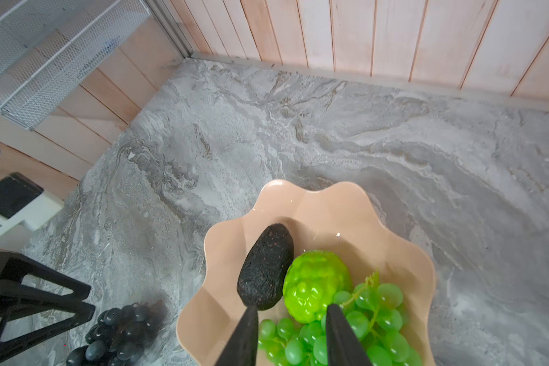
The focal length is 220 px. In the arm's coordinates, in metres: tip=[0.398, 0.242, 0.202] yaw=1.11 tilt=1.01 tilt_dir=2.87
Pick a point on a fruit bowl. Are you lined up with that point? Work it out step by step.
Fruit bowl: pixel (329, 218)
Where the gripper would land if lowered vertically: (335, 322)
Error right in the picture ≈ 0.010 m (as if seen from straight overhead; perspective puts the point's pixel left of the landing spot)
Error up in the picture ≈ 0.101 m
Picture right, in the arm's axes = (cos(yaw), sin(yaw)) = (cos(1.11), sin(1.11)) = (0.445, 0.896)
Picture up, in the arm's axes = (-sin(yaw), cos(yaw)) = (-0.896, 0.445)
Move = error right × picture right + error up × picture up = 0.010 × (0.445, 0.896) + 0.101 × (-0.896, 0.445) = (-0.086, 0.054) m
New position = tip + move = (0.398, 0.242) + (-0.086, 0.054) = (0.312, 0.296) m
Distance to move = √((-0.086)² + 0.054²) = 0.102 m
Lined up (within 0.02 m)? 0.102 ≥ 0.02, so no
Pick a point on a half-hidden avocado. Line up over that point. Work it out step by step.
Half-hidden avocado: pixel (271, 255)
Where the gripper would land if lowered vertically: (335, 322)
Error right in the picture ≈ -0.055 m
Error up in the picture ≈ 0.060 m
Picture right, in the arm's axes = (cos(yaw), sin(yaw)) = (cos(1.11), sin(1.11)) = (0.445, 0.896)
Picture up, in the arm's axes = (-sin(yaw), cos(yaw)) = (-0.896, 0.445)
Move = error right × picture right + error up × picture up = -0.055 × (0.445, 0.896) + 0.060 × (-0.896, 0.445) = (-0.078, -0.023) m
New position = tip + move = (0.398, 0.242) + (-0.078, -0.023) = (0.320, 0.219) m
Distance to move = √((-0.078)² + (-0.023)²) = 0.081 m
Already lined up (within 0.02 m)? 0.081 ≥ 0.02, so no
